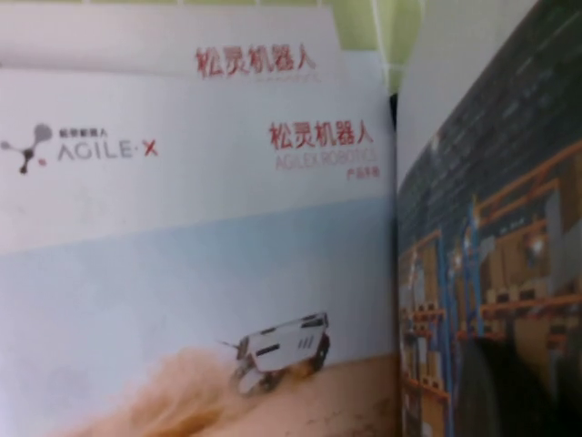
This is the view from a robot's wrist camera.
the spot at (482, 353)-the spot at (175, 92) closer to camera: the spot at (482, 353)
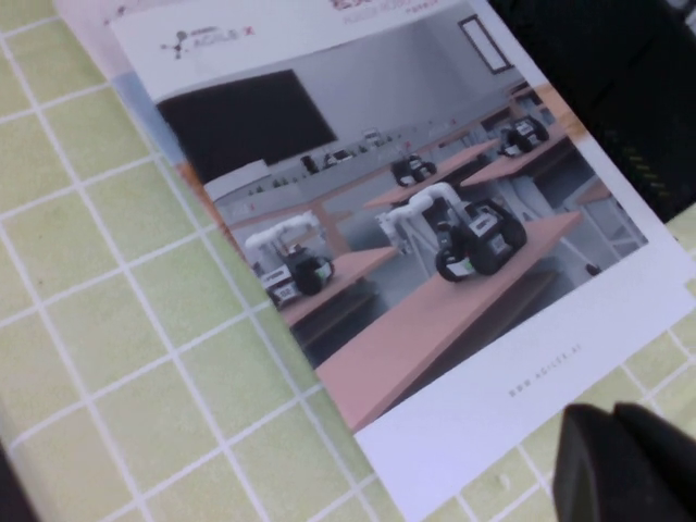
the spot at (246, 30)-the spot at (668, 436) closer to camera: the spot at (668, 436)
